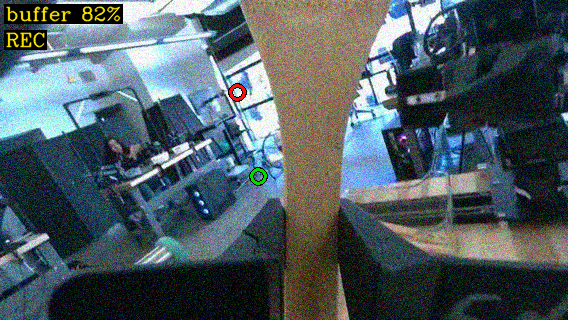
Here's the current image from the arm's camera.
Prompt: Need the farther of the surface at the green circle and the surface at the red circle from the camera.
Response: The surface at the red circle

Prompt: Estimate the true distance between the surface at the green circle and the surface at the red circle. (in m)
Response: ~1.69m

